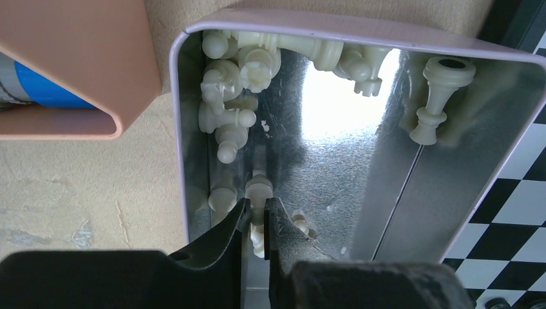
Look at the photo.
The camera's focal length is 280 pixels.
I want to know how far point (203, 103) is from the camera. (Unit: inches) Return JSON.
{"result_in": 4.3}
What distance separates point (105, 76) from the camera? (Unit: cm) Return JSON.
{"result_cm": 8.3}
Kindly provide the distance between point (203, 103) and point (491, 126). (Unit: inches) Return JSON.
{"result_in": 4.4}
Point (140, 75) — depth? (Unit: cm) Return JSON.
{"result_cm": 10.7}
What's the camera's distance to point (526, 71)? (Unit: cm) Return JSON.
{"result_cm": 8.6}
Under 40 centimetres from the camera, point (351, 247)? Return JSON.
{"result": true}
